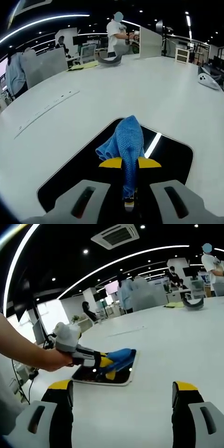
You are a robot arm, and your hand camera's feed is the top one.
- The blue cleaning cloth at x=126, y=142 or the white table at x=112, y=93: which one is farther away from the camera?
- The white table.
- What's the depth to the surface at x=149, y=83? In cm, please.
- Approximately 34.1cm.
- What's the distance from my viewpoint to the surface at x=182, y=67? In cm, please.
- Approximately 62.1cm.
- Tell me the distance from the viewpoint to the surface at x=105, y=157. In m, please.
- Approximately 0.118m.
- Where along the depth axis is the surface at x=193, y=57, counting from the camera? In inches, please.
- Approximately 136.6in.
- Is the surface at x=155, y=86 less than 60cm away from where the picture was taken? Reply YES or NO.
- YES.
